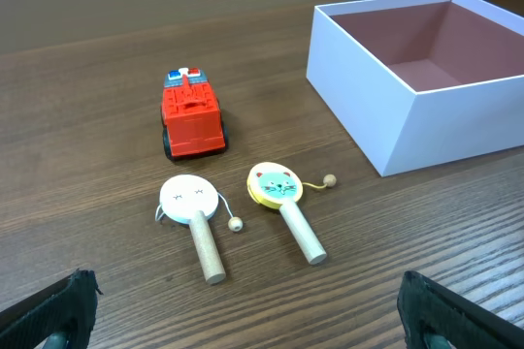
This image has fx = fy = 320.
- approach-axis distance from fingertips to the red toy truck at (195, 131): 7.8 inches.
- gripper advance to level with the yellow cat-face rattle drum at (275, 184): 6.9 inches.
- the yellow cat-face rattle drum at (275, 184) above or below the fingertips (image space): Above.
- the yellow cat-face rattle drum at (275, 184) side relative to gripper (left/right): Right.
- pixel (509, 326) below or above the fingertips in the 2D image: Below.
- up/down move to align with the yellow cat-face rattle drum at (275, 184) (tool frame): Down by 2.2 inches.
